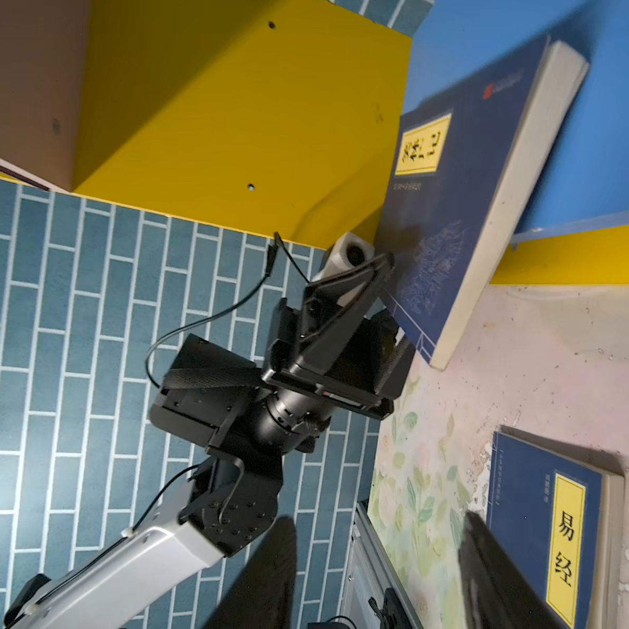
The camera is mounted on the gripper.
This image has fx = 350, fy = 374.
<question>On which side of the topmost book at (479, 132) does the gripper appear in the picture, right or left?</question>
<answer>left</answer>
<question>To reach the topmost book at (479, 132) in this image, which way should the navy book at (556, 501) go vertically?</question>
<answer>up</answer>
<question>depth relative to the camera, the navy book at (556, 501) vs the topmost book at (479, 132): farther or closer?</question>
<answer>farther</answer>
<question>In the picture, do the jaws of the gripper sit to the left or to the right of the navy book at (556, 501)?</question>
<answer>left</answer>
